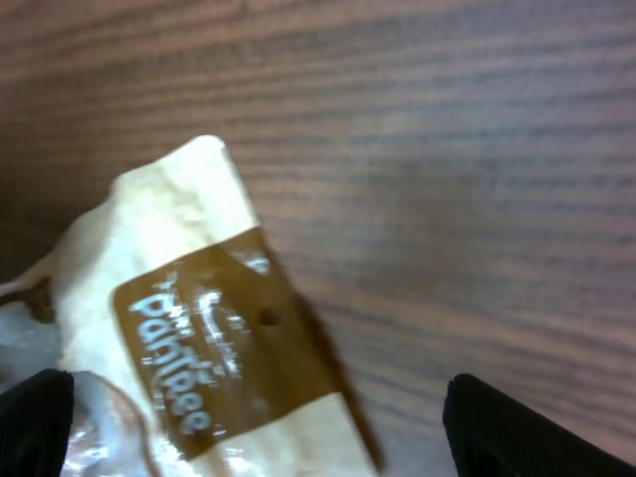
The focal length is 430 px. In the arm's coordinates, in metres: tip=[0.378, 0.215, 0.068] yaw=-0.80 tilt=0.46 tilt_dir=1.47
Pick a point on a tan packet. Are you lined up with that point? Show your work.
Tan packet: pixel (154, 309)
Spot straight below the gripper: (321, 313)
Error right in the picture ≈ -0.066 m
Error up in the picture ≈ -0.002 m
Picture right, in the arm's axes = (cos(yaw), sin(yaw)) = (cos(-0.80), sin(-0.80)) = (0.697, -0.717)
Picture up, in the arm's axes = (-sin(yaw), cos(yaw)) = (0.717, 0.697)
Move = error right × picture right + error up × picture up = -0.066 × (0.697, -0.717) + (-0.002) × (0.717, 0.697) = (-0.047, 0.046) m
New position = tip + move = (0.378, 0.215) + (-0.047, 0.046) = (0.331, 0.261) m
Distance to move = √((-0.047)² + 0.046²) = 0.066 m
Lined up (within 0.02 m)? 0.066 ≥ 0.02, so no
